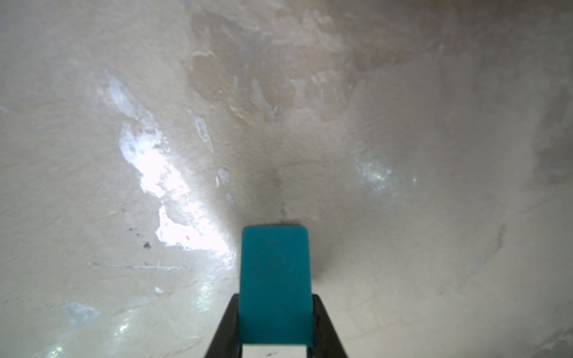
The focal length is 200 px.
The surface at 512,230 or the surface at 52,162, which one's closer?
The surface at 52,162
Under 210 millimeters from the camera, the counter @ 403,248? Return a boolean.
True
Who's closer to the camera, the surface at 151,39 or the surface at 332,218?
The surface at 151,39
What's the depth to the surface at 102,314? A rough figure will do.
About 103 millimeters
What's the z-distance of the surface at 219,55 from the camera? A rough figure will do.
About 66 millimeters
